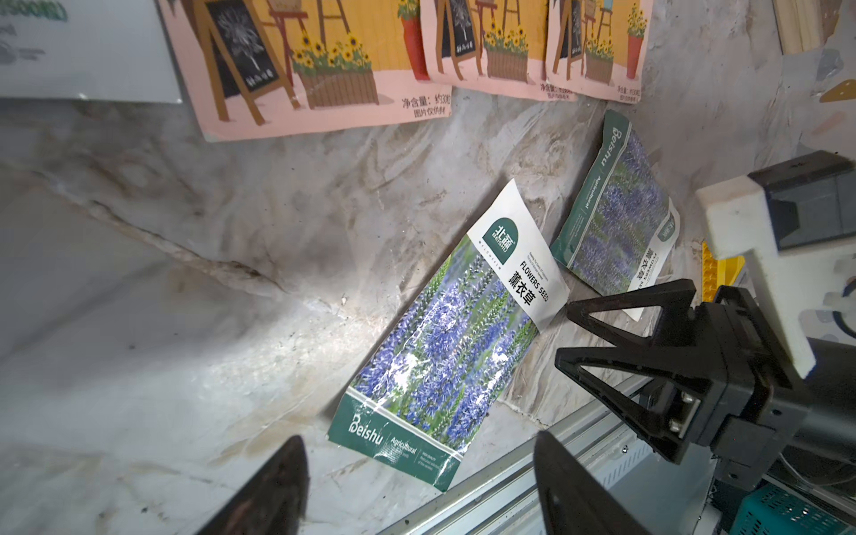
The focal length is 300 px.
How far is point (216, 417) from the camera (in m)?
0.13
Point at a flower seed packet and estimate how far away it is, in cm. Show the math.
Position in the image: (414, 405)
Opposite edges: (382, 462), (534, 222)
Size in the image = √((534 - 382)² + (462 - 222)²) = 284 px
Real size ≈ 17.5 cm
Depth = focal length · real size / size in the image = 300 · 17.5 / 284 = 18.5 cm
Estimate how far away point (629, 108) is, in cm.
23.5
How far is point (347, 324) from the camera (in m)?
0.16
